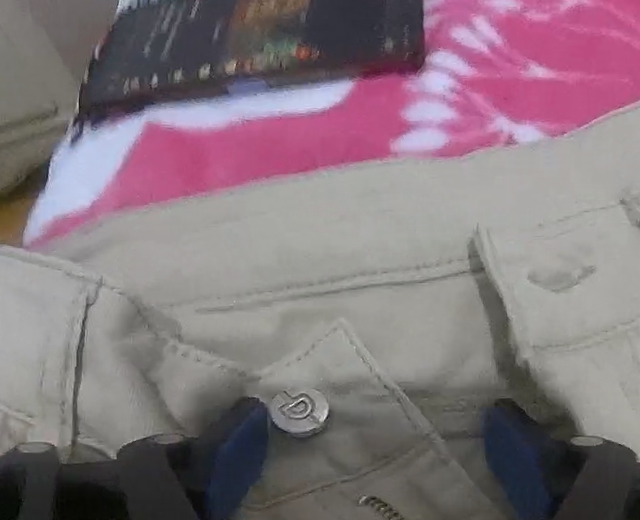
closer one (the spot at (600, 358), the dark phone located at (266, 32)): spot at (600, 358)
depth reading for the spot at (612, 229) (cm): 15.2
Euclidean distance the metal button located at (299, 409) to the spot at (299, 482) (cm): 1.7
range to the metal button located at (299, 409) (cm): 13.3
closer to viewer the spot at (361, 414) vs the trousers located at (380, 259): spot at (361, 414)
camera depth of the spot at (522, 228) (cm): 15.8
range offset the spot at (4, 164) behind the spot at (605, 471) (cm): 73.0
measured depth of the spot at (299, 482) (cm): 12.9
